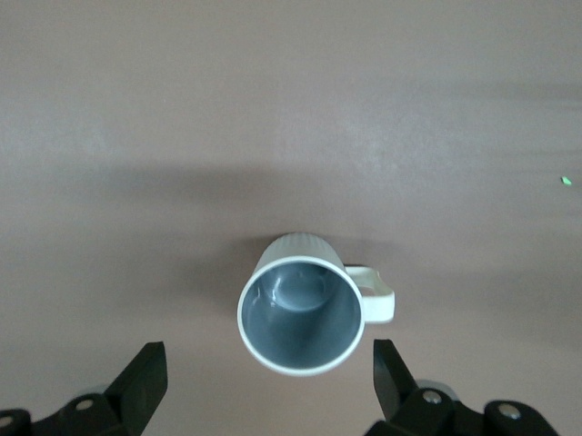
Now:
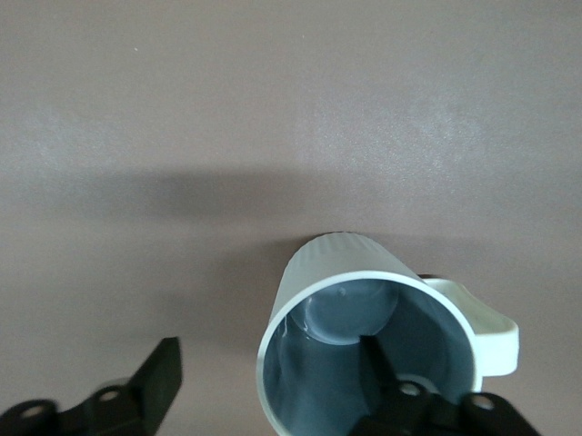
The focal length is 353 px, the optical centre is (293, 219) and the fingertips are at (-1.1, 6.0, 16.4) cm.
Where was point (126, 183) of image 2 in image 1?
[149, 179]
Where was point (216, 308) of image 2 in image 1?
[212, 281]
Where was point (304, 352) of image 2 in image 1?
[272, 314]
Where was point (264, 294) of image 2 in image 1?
[245, 273]
